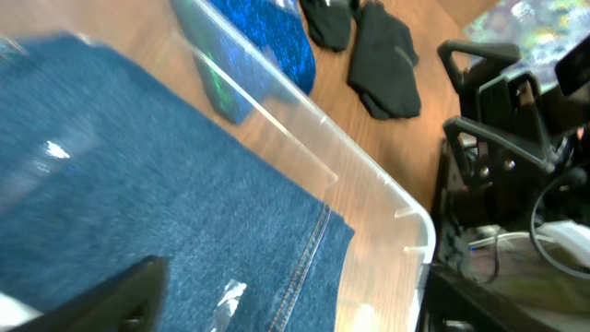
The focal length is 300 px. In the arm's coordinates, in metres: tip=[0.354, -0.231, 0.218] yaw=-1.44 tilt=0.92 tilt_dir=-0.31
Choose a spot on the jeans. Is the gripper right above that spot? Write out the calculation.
Jeans: at (132, 183)
Where the gripper would land: (199, 273)
Offset right in the picture: about -0.051 m
Offset up in the picture: about 0.058 m
Picture right, in the arm's axes = (cos(yaw), sin(yaw)) = (cos(-1.44), sin(-1.44)) = (0.130, -0.991)
Picture up, in the arm's axes = (-sin(yaw), cos(yaw)) = (0.991, 0.130)
Move = offset right * picture right + offset up * picture up = -0.051 * (0.130, -0.991) + 0.058 * (0.991, 0.130) = (0.051, 0.058) m
Target = tip + move = (0.354, -0.231) + (0.051, 0.058) = (0.405, -0.173) m
Length of the move = sqrt(0.051^2 + 0.058^2) = 0.077 m
Lined up (within 0.02 m)? 0.077 >= 0.02, so no
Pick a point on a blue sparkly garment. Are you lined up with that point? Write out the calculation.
Blue sparkly garment: at (267, 21)
Where the gripper would land: (199, 273)
Offset right in the picture: about 0.059 m
Offset up in the picture: about 0.293 m
Picture right, in the arm's axes = (cos(yaw), sin(yaw)) = (cos(-1.44), sin(-1.44)) = (0.130, -0.991)
Picture up, in the arm's axes = (-sin(yaw), cos(yaw)) = (0.991, 0.130)
Move = offset right * picture right + offset up * picture up = 0.059 * (0.130, -0.991) + 0.293 * (0.991, 0.130) = (0.298, -0.020) m
Target = tip + move = (0.354, -0.231) + (0.298, -0.020) = (0.652, -0.251) m
Length of the move = sqrt(0.298^2 + (-0.020)^2) = 0.299 m
Lined up (within 0.02 m)? 0.299 >= 0.02, so no
